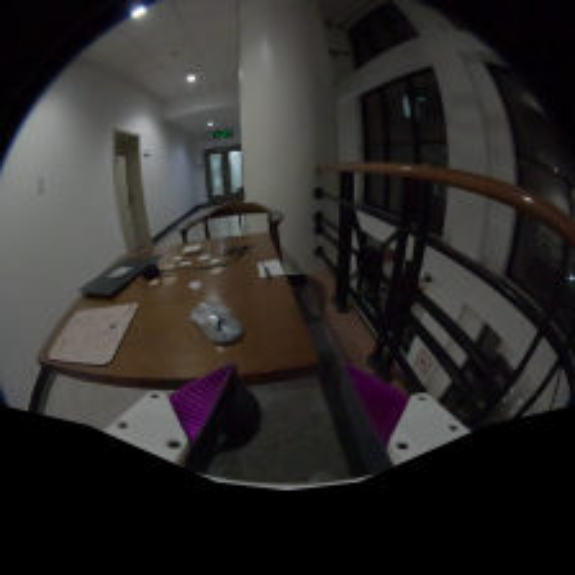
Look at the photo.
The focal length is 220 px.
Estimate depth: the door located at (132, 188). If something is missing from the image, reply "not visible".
~2.91 metres.
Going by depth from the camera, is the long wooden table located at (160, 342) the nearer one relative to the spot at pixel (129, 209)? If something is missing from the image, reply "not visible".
Yes.
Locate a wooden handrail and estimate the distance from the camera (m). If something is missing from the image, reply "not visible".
(453, 178), 0.35 metres
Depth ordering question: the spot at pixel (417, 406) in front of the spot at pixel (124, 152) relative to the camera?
Yes.
